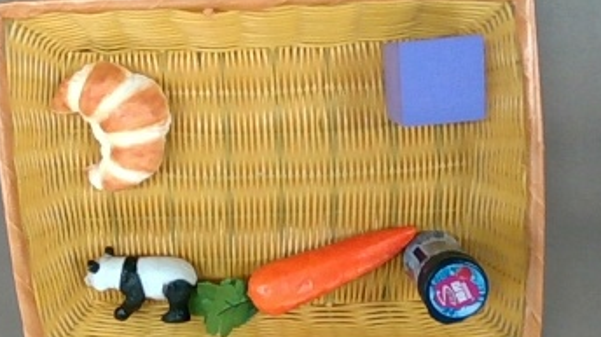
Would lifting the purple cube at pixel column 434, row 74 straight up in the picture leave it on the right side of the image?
yes

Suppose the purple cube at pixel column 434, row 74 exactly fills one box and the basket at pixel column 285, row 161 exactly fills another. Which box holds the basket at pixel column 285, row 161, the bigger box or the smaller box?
the bigger box

